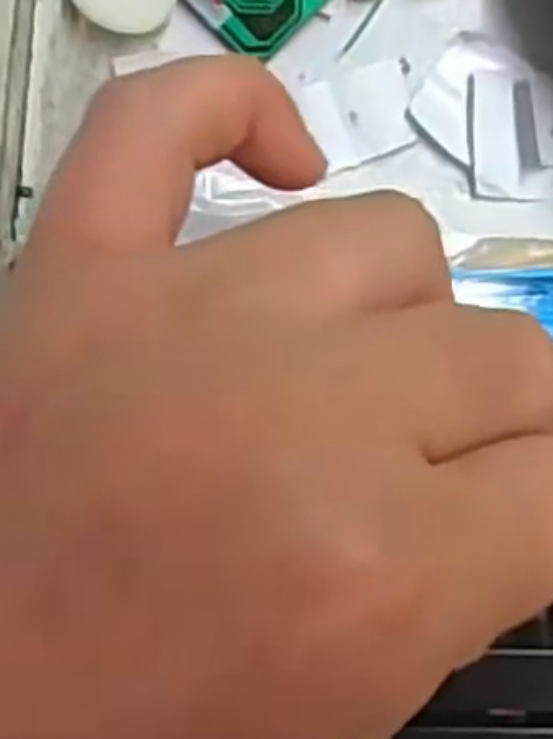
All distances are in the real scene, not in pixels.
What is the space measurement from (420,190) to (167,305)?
130mm

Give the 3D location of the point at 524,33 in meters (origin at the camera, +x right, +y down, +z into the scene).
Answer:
(0.059, -0.080, 0.246)

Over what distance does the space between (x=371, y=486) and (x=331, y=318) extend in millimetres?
27

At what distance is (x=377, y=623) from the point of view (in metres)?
0.108

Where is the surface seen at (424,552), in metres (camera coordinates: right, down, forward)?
(0.016, 0.020, 0.111)

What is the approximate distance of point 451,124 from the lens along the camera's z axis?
9.46 inches

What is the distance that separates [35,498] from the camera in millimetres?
117

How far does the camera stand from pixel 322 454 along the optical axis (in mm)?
112

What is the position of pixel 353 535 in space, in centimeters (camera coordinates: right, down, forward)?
(0.8, 1.7, 10.8)

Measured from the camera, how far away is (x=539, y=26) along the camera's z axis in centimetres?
24.6

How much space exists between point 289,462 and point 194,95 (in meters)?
0.063

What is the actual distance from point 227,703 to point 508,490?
0.138ft

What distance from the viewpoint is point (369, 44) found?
242 millimetres

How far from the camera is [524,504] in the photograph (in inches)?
4.89

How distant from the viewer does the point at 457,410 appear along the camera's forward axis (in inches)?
4.99

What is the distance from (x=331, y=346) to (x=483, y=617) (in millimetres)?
36

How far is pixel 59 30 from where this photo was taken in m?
0.238

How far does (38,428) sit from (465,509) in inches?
1.95
